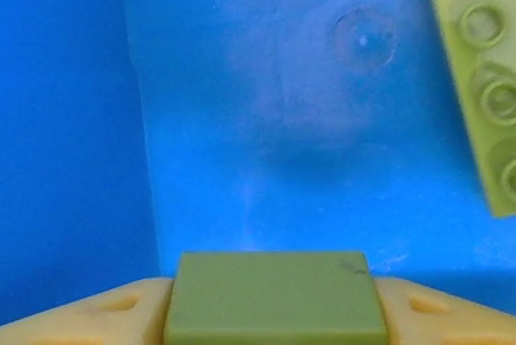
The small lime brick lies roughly 20mm from the fingertips.
